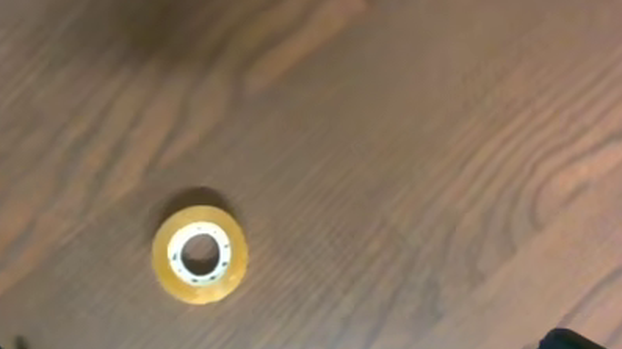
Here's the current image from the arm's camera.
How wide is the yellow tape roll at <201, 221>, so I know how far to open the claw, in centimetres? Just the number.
5.4
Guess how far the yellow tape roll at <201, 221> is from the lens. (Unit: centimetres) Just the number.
29.3
